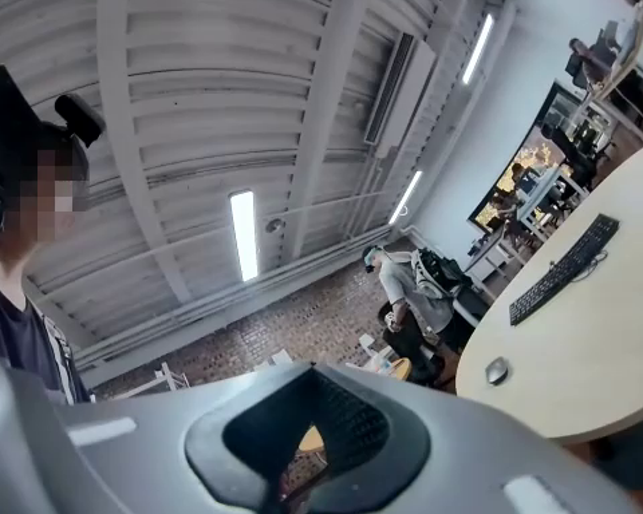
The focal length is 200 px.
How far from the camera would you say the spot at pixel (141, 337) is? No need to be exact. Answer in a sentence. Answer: From where the picture was taken, the spot at pixel (141, 337) is about 1.9 m away.
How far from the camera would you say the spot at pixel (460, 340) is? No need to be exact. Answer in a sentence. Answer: From where the picture was taken, the spot at pixel (460, 340) is about 1.3 m away.
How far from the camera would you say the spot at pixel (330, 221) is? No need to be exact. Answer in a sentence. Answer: From where the picture was taken, the spot at pixel (330, 221) is about 3.5 m away.
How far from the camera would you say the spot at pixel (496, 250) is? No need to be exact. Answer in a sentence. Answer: From where the picture was taken, the spot at pixel (496, 250) is about 3.8 m away.
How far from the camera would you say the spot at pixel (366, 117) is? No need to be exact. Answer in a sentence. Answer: From where the picture was taken, the spot at pixel (366, 117) is about 2.4 m away.
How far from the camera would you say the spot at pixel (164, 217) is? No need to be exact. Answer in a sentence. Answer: From where the picture was taken, the spot at pixel (164, 217) is about 1.7 m away.
